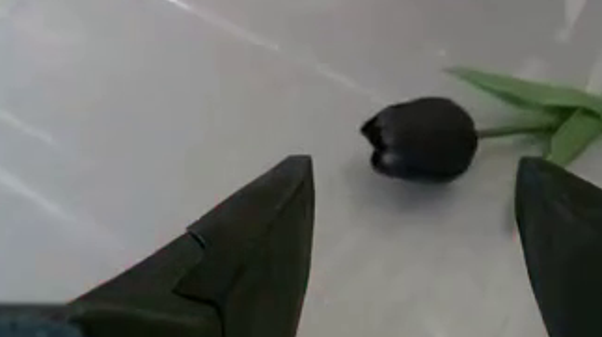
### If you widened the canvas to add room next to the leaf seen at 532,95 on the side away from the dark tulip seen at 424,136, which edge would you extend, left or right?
right

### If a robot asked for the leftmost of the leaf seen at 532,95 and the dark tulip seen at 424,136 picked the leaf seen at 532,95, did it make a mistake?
yes

